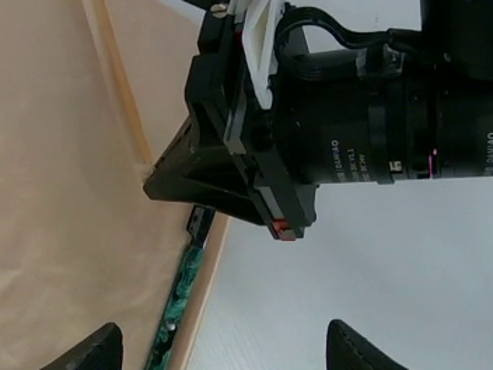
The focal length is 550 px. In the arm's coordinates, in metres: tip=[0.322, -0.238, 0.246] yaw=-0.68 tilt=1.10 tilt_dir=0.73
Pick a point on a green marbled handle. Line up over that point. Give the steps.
Green marbled handle: pixel (175, 309)
Spot straight below the gripper: (122, 348)
Offset right in the image ≈ 0.034 m
Offset up in the image ≈ 0.026 m
Image right, in the arm's axes = (cos(yaw), sin(yaw)) = (cos(-0.68), sin(-0.68)) = (0.778, -0.629)
Image up, in the arm's axes = (-sin(yaw), cos(yaw)) = (0.629, 0.778)
Move = offset right × image right + offset up × image up = 0.034 × (0.778, -0.629) + 0.026 × (0.629, 0.778) = (0.043, -0.001) m
New position = tip + move = (0.322, -0.238) + (0.043, -0.001) = (0.365, -0.239) m
Distance to move = √(0.043² + (-0.001)²) = 0.043 m
Lined up to begin with (within 0.02 m)? 0.043 ≥ 0.02, so no
